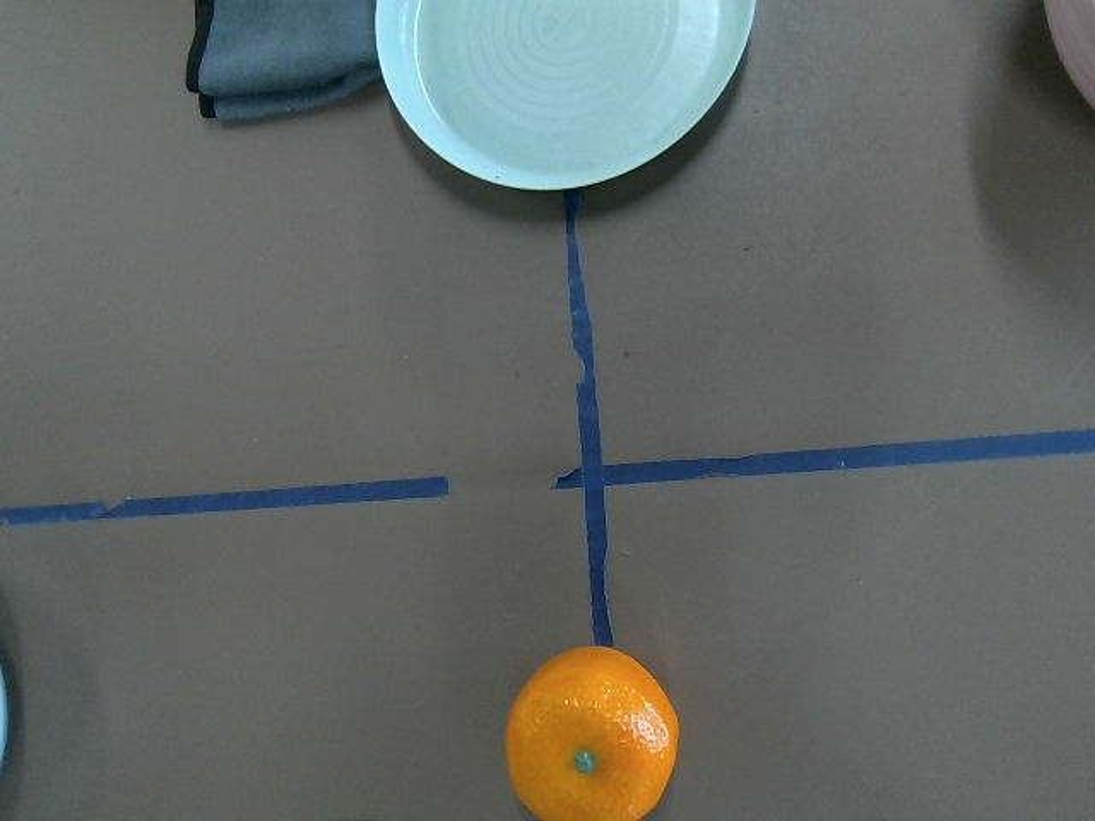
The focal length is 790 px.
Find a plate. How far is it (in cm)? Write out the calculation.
Location: (544, 94)
Edge pixels: (390, 94), (719, 94)
Size in the image = 719 - 390 = 329 px
Actual size ~ 16.3 cm
Depth = focal length * actual size / size in the image = 790 * 16.3 / 329 = 39.1 cm
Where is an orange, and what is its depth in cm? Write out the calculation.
Location: (591, 734)
Edge pixels: (507, 733), (678, 733)
Size in the image = 678 - 507 = 171 px
Actual size ~ 7.2 cm
Depth = focal length * actual size / size in the image = 790 * 7.2 / 171 = 33.3 cm
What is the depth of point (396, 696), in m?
0.39
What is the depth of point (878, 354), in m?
0.36
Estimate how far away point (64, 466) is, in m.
0.44
